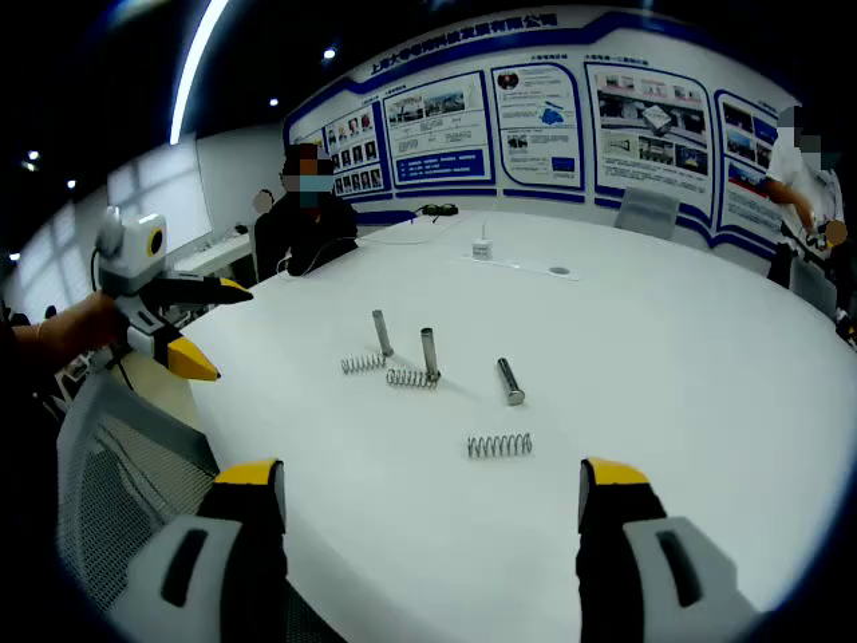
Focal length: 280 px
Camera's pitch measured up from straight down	60 deg
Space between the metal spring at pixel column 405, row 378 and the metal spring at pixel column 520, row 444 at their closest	3.1 in
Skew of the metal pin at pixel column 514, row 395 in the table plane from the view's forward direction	2 deg
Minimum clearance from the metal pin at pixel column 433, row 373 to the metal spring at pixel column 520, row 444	3.3 in
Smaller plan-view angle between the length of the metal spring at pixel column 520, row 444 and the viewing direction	84 deg
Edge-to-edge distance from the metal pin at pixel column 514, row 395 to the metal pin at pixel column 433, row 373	2.3 in
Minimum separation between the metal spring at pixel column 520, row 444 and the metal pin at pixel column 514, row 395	1.3 in
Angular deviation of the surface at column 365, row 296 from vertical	90 deg
